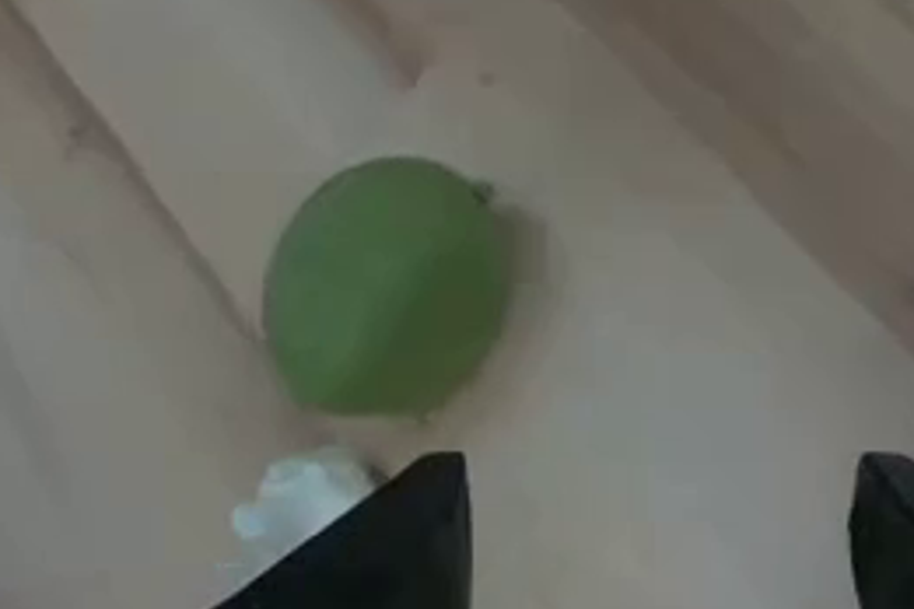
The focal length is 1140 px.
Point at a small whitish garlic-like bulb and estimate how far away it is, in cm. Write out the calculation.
Pixel: (299, 502)
Edges: (238, 537), (356, 455)
Size in the image = sqrt((356 - 238)^2 + (537 - 455)^2) = 144 px
True size ≈ 3.2 cm
Depth = focal length * true size / size in the image = 1140 * 3.2 / 144 = 25.3 cm
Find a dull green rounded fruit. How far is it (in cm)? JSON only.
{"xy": [390, 285], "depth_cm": 23.7}
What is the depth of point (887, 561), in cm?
9.6
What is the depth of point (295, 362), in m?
0.243
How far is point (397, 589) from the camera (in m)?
0.076
